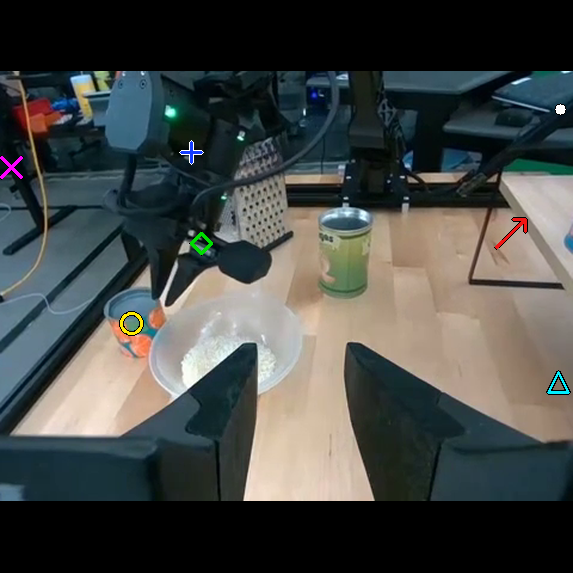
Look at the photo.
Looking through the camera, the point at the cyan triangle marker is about thirty-nine centimetres away.
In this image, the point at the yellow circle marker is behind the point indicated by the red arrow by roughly six centimetres.
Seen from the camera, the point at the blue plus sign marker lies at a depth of thirty-five centimetres.
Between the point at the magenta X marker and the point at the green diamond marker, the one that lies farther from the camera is the point at the magenta X marker.
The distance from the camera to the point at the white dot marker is sixty-two centimetres.
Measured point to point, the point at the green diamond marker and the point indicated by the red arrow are thirty-one centimetres apart.
